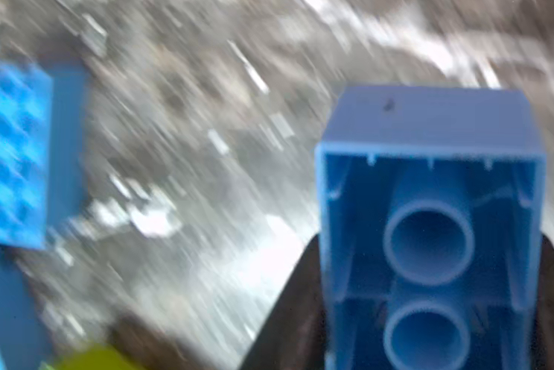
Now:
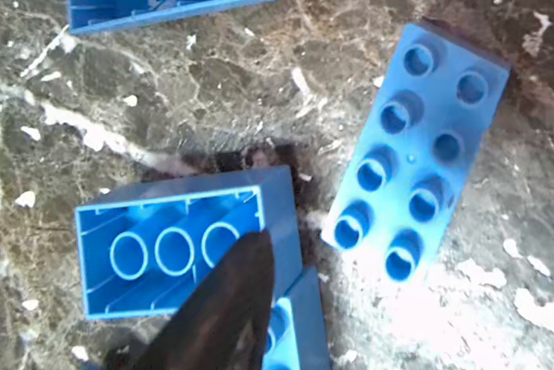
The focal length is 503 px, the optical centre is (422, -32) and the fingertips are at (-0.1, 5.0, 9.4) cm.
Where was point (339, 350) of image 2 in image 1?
[49, 318]
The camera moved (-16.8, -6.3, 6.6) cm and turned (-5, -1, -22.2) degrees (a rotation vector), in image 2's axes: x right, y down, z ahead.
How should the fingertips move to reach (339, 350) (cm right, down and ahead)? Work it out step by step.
Same point in image 1: (49, 318)
Lens distortion: small
Corrected for the turn = (49, 318) rotated by (5, 1, 22.2) degrees = (-13, 101)
Shift in x = -13 - 339 = -352 px
Pixels from centre = -13 - 422 = -435 px
Depth = (focal length * move right - pixels from centre * move ahead) / shift = (503 * (-16.8) - (-435) * 6.6) / (-352) = (-8450.4 - (-2871)) / (-352) = -5579.4 / (-352) = 15.9 cm
Right of the camera ≈ -2.6 cm
Down from the camera ≈ 11.3 cm
Offset = (right, down, depth) - fingertips = (-2.6, 11.3, 15.9) - (-0.1, 5.0, 9.4) = (-2.5, 6.3, 6.5) cm
Between the fingers? no
